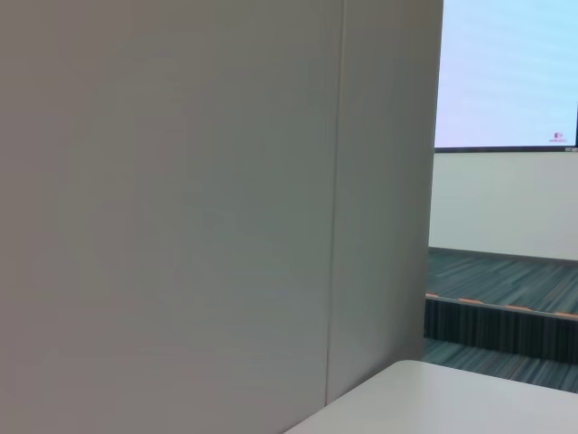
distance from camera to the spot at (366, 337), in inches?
29 in
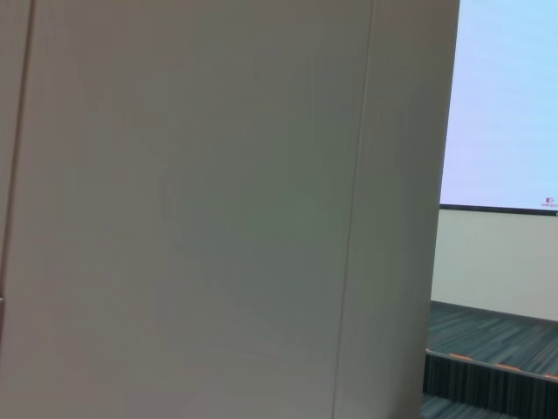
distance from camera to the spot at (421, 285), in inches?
34 in
